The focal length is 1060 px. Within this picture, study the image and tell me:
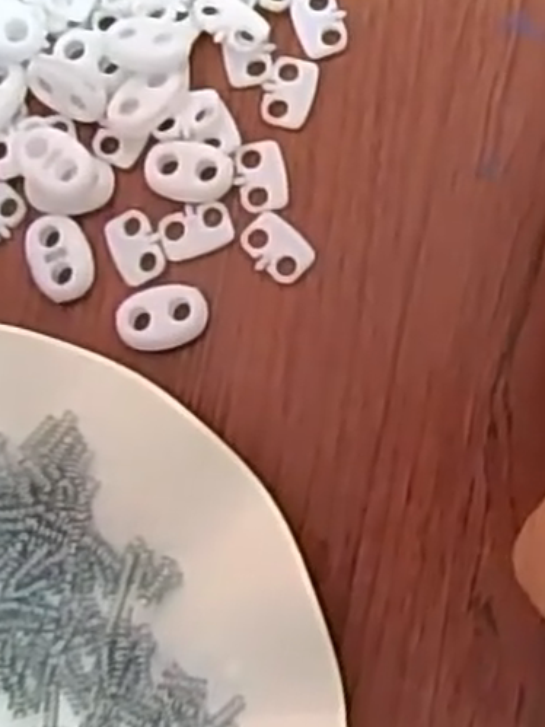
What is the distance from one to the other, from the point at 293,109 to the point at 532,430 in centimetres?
10.2

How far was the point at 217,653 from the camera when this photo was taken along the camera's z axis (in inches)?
9.70

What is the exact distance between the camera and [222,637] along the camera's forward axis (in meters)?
0.246

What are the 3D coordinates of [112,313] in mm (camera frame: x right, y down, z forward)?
(-40, -13, 271)

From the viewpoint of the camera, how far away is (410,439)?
259mm

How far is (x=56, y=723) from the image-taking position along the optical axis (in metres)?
0.256

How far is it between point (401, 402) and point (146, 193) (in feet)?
0.278

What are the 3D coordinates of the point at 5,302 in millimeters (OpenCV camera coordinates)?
(-68, -16, 275)

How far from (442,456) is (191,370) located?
6.6 cm

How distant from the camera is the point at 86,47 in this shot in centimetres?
27.8

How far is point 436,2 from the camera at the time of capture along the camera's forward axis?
0.897 feet

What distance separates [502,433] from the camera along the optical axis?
0.257 metres

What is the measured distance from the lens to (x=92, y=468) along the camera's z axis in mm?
253

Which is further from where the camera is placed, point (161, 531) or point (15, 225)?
point (15, 225)

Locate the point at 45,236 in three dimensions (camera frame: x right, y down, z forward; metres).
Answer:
(-0.058, -0.033, 0.273)

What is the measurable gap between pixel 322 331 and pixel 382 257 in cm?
2.4

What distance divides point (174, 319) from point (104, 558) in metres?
0.060

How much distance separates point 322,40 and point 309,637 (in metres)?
0.150

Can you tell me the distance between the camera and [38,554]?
25.6 cm

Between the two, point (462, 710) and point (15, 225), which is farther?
point (15, 225)
